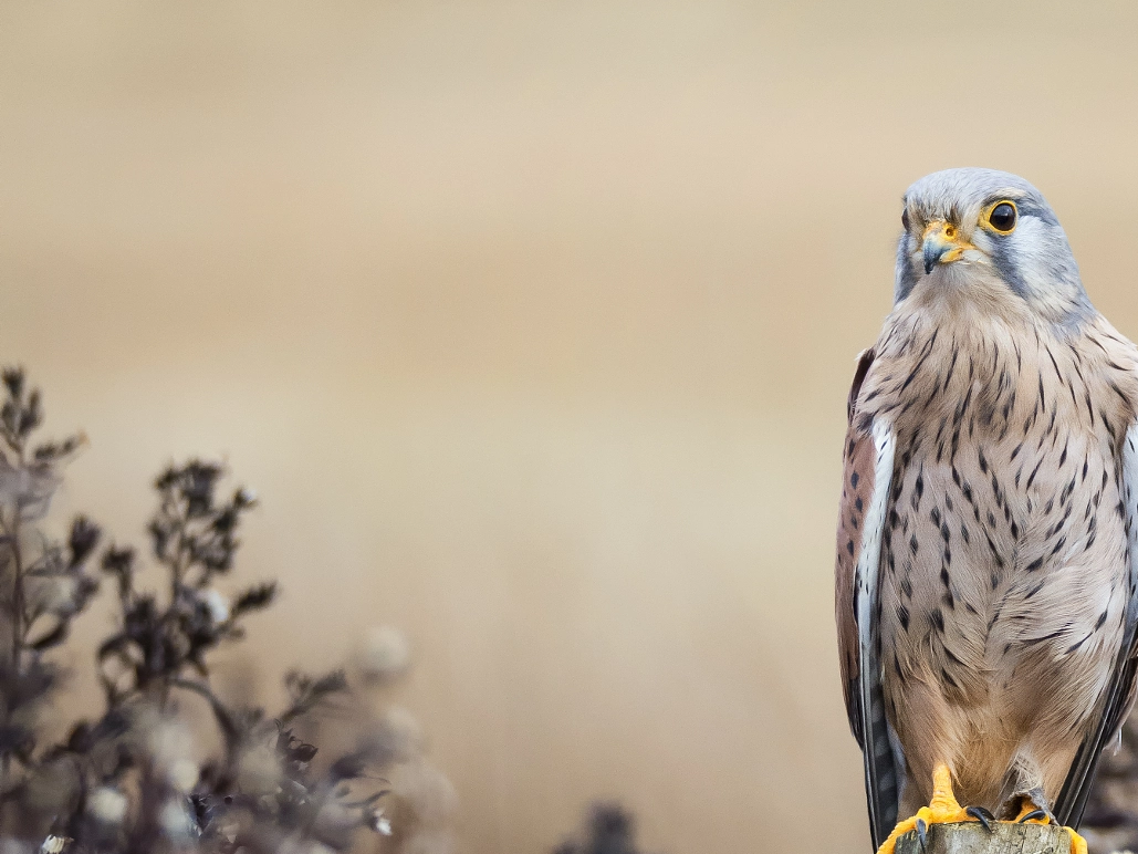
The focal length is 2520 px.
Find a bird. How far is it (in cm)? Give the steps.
Location: (992, 521)
Endpoints: (985, 821), (1005, 175)
Size in pixels = √((1005 − 985)² + (821 − 175)²) = 646 px
True size ≈ 23.6 cm
Distance = focal length × true size / size in pixels = 2520 × 23.6 / 646 = 92.1 cm
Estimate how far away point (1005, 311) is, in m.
0.904
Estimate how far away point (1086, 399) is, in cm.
90.7
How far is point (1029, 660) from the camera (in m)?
0.927
